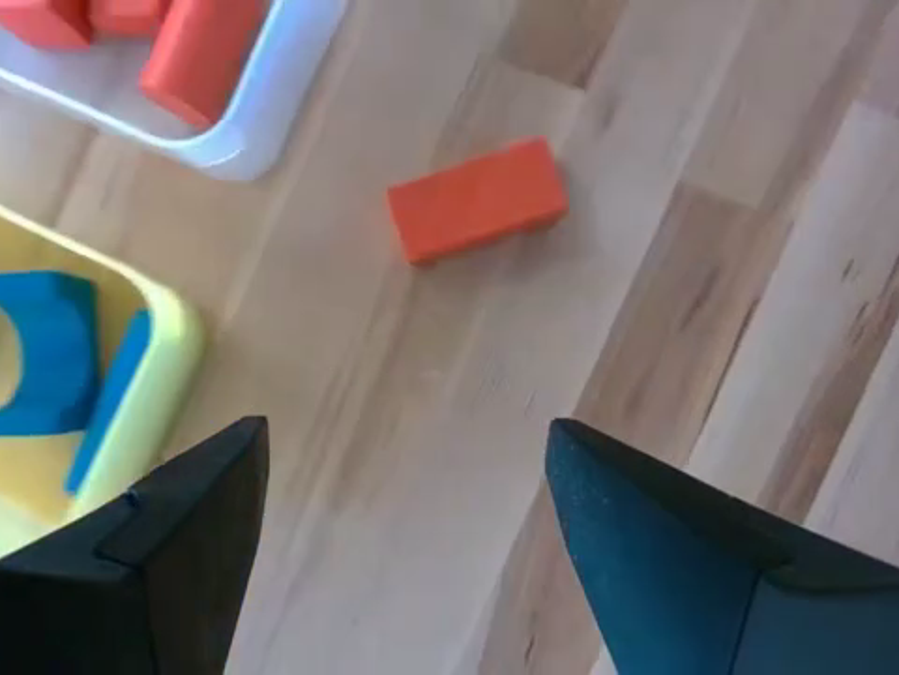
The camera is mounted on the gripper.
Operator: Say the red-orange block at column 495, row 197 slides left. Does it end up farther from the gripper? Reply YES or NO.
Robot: NO.
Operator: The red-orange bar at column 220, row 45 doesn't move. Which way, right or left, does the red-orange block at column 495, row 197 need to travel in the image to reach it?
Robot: left
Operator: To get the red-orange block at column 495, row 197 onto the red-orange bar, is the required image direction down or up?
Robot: up
